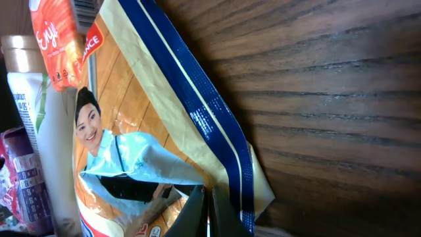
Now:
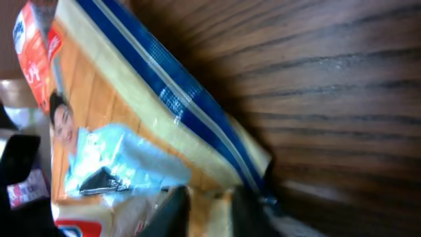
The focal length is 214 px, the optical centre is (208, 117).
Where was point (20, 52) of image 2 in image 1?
[35, 9]
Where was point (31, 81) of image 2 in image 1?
[44, 48]
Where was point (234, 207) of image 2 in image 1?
on the gripper
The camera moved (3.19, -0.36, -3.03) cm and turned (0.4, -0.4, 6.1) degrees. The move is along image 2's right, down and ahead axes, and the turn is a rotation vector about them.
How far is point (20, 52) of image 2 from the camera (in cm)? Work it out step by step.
In image 1: (35, 9)
Lens distortion: small
Without the rotation = (35, 9) rotated by (-0.4, 0.4, -6.1) degrees = (28, 30)
Disparity in y = 30 - 52 = -22 px
Pixels from centre = 30 - 117 = -87 px
Depth = (focal length * move down - pixels from centre * move ahead) / disparity = (214 * (-0.36) - (-87) * (-3.03)) / (-22) = (-77.04 - 263.61) / (-22) = -340.65 / (-22) = 15.5 cm
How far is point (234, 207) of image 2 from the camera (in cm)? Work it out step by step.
In image 1: it moves with the camera, so can't triangulate
Estimated depth ≈ 7.5 cm
